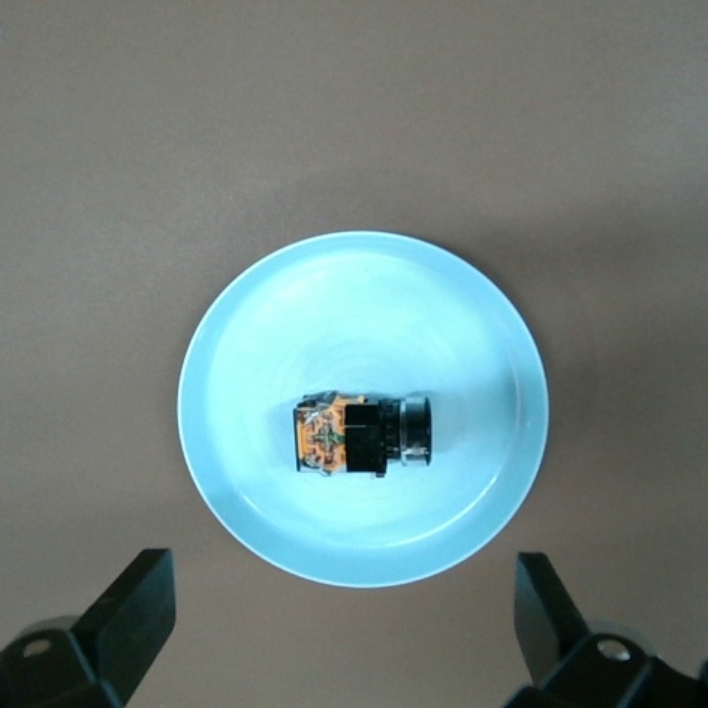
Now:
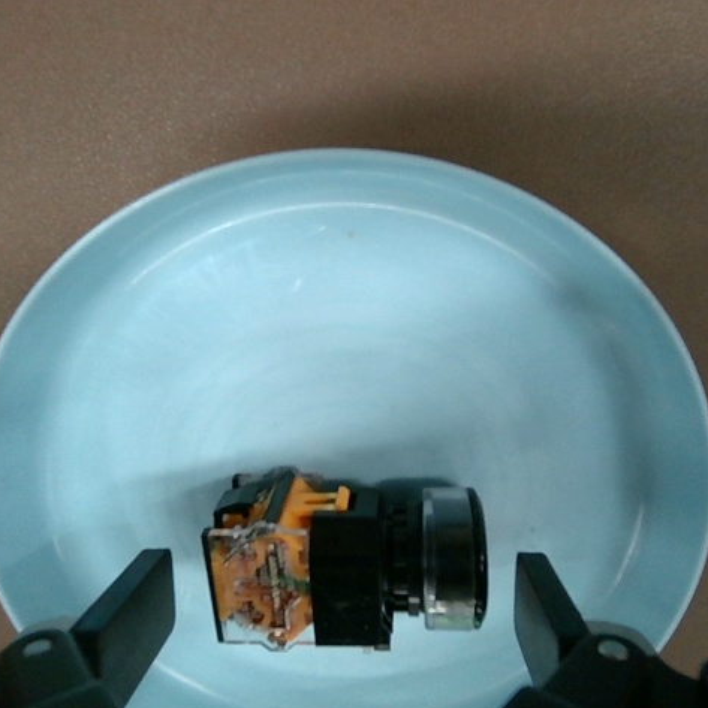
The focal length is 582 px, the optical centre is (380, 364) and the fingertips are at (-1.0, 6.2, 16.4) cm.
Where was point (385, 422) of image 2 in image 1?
[382, 366]
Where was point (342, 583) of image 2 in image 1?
[361, 435]
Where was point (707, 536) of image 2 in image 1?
[546, 419]
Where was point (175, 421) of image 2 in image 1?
[276, 364]
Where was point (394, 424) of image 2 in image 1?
[387, 366]
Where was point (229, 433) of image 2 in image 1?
[303, 370]
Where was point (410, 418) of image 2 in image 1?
[395, 362]
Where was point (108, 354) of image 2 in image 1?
[245, 330]
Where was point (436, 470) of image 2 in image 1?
[409, 392]
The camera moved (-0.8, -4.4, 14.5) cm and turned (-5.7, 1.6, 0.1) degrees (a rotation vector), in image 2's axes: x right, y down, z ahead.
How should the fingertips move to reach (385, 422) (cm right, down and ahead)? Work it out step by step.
In image 1: (382, 366)
Lens distortion: small
With the camera's turn undone = (382, 366) rotated by (5.7, -1.6, -0.1) degrees = (366, 308)
Shift in y = 308 - 422 = -114 px
Pixels from centre = 308 - 364 = -56 px
Depth = (focal length · move down - pixels from centre · move ahead) / shift = (582 · (-4.4) - (-56) · 14.5) / (-114) = (-2560.8 - (-812)) / (-114) = -1748.8 / (-114) = 15.3 cm
Right of the camera = (x - centre x) · depth / focal length = (385 - 380) · 15.3 / 582 = 0.1 cm
Down from the camera = (y - centre y) · depth / focal length = (422 - 364) · 15.3 / 582 = 1.5 cm
Offset = (right, down, depth) - fingertips = (0.1, 1.5, 15.3) - (-1.0, 6.2, 16.4) = (1.1, -4.7, -1.1) cm
If I closed now, would that point be between the fingertips? no
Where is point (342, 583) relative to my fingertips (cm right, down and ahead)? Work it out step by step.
In image 1: (361, 435)
Lens distortion: small
With the camera's turn undone = (361, 435) rotated by (5.7, -1.6, -0.1) degrees = (345, 377)
Shift in y = 377 - 583 = -206 px
Pixels from centre = 377 - 364 = 13 px
Depth = (focal length · move down - pixels from centre · move ahead) / shift = (582 · (-4.4) - 13 · 14.5) / (-206) = (-2560.8 - 188.5) / (-206) = -2749.3 / (-206) = 13.3 cm
Right of the camera = (x - centre x) · depth / focal length = (342 - 380) · 13.3 / 582 = -0.9 cm
Down from the camera = (y - centre y) · depth / focal length = (583 - 364) · 13.3 / 582 = 5.0 cm
Offset = (right, down, depth) - fingertips = (-0.9, 5.0, 13.3) - (-1.0, 6.2, 16.4) = (0.1, -1.2, -3.1) cm
If I closed now, would that point be between the fingertips? maybe
